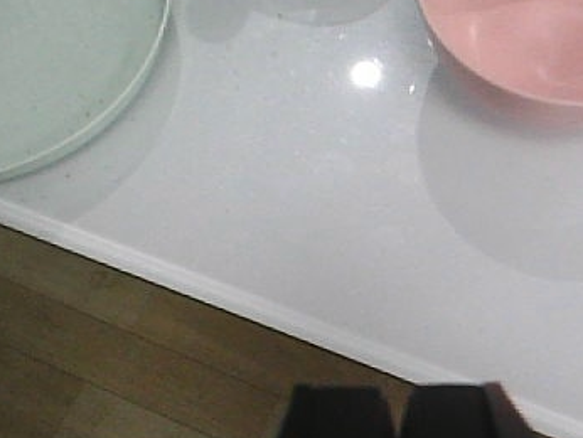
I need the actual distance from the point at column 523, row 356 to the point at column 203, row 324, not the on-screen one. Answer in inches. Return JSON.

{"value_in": 33.6}

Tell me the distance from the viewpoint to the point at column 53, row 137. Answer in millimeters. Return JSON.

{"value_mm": 392}

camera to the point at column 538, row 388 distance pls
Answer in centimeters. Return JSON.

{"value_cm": 32.8}

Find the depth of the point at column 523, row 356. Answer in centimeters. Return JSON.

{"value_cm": 33.4}

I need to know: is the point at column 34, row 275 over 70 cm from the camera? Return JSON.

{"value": true}

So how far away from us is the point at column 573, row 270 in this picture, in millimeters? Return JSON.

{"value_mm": 347}

